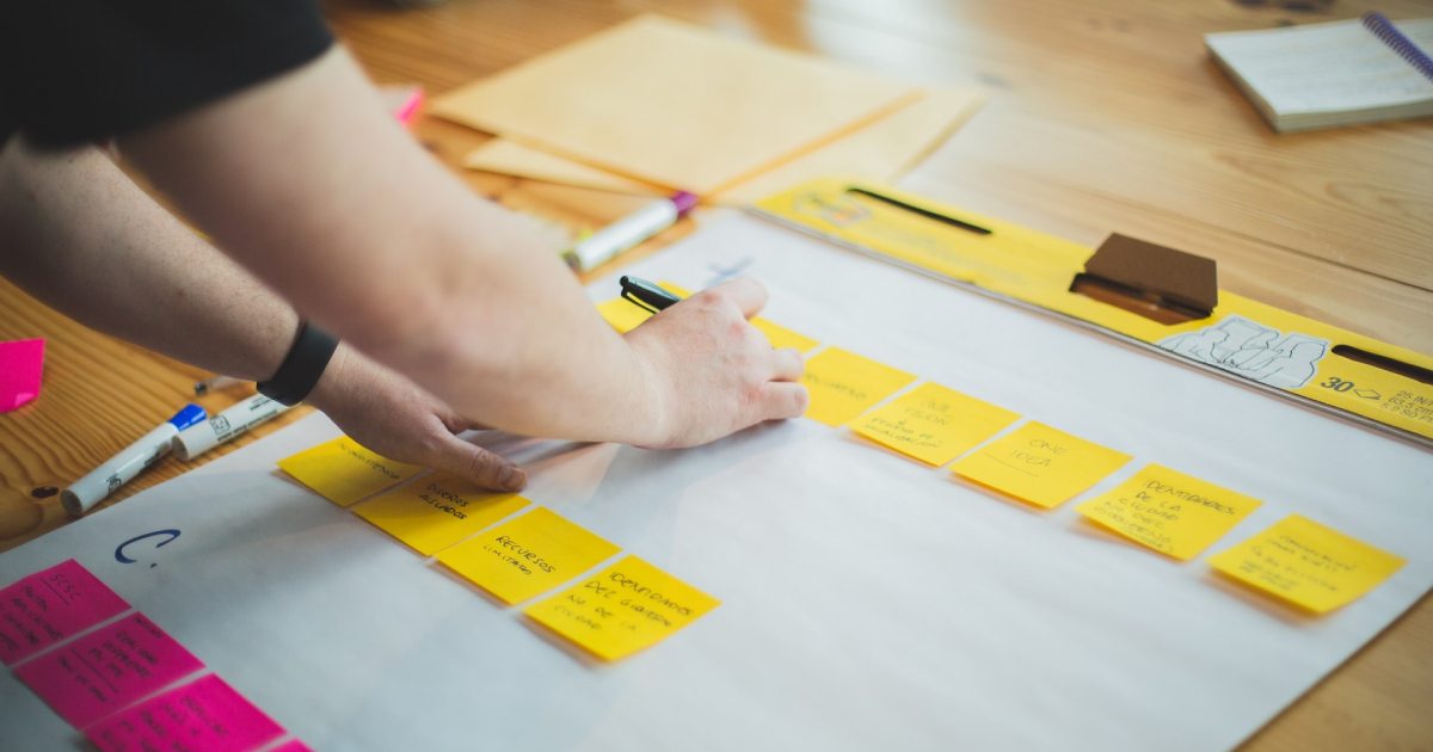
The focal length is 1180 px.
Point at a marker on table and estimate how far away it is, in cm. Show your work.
Location: (128, 463)
Endpoints: (65, 509), (202, 408)
Apparent size = sqrt((202 - 65)^2 + (509 - 408)^2) = 170 px
Actual size ≈ 9.4 cm
Depth = focal length * actual size / apparent size = 1180 * 9.4 / 170 = 65.2 cm
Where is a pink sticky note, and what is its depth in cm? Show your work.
Location: (108, 669)
Endpoints: (31, 689), (188, 651)
Apparent size = sqrt((188 - 31)^2 + (689 - 651)^2) = 162 px
Actual size ≈ 7.4 cm
Depth = focal length * actual size / apparent size = 1180 * 7.4 / 162 = 53.9 cm
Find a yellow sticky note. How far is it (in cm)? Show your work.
Location: (1309, 565)
Endpoints: (1211, 556), (1402, 567)
Apparent size = sqrt((1402 - 1211)^2 + (567 - 556)^2) = 191 px
Actual size ≈ 8.7 cm
Depth = focal length * actual size / apparent size = 1180 * 8.7 / 191 = 53.7 cm
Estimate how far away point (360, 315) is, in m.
0.42
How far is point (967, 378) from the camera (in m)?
0.68
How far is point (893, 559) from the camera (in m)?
0.56
